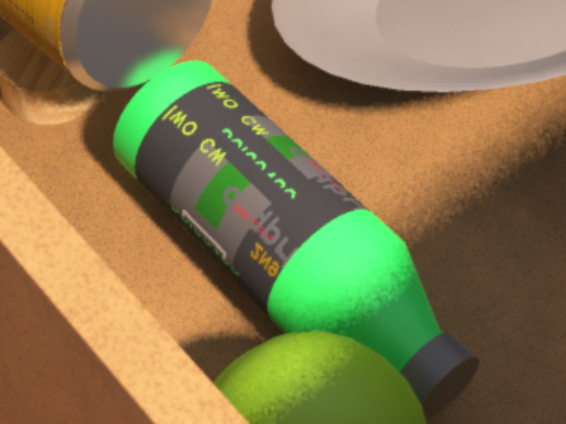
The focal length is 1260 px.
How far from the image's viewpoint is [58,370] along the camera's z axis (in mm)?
270

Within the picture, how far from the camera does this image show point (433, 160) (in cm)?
55.1

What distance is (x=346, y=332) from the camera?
452 millimetres

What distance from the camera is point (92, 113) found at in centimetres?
56.0

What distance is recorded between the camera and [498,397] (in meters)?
0.483

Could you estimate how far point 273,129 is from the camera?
19.43 inches

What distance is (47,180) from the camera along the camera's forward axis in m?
0.537

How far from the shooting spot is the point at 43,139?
1.806 ft
